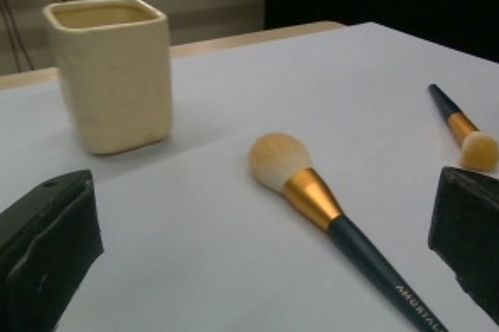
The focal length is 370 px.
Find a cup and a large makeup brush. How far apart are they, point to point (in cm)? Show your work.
Cup: at (110, 39), depth ~ 25.8 cm
Large makeup brush: at (280, 162), depth ~ 27.4 cm
Offset in the image plane ~ 15.0 cm
Depth offset = 27.4 - 25.8 = 1.6 cm
Total distance = sqrt(offset in the image plane**2 + depth offset**2) = sqrt(15.0**2 + 1.6**2) = 15.1 cm
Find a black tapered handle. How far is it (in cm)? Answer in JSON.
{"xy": [344, 233], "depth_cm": 23.3}
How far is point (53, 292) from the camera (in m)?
0.070
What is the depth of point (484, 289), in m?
0.072
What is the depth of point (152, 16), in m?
0.296
